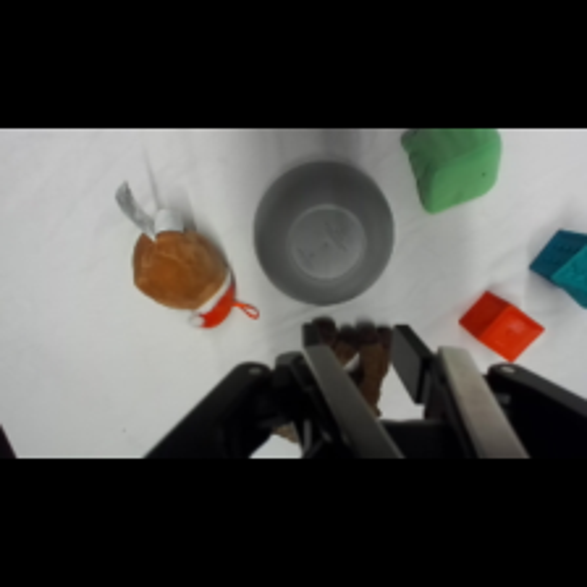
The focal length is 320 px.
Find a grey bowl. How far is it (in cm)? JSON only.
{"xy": [326, 229], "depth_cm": 33.8}
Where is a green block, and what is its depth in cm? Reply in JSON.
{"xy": [452, 169], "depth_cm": 34.0}
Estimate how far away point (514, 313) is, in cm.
37.6
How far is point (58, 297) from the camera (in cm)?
43.3
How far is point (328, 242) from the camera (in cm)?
34.1
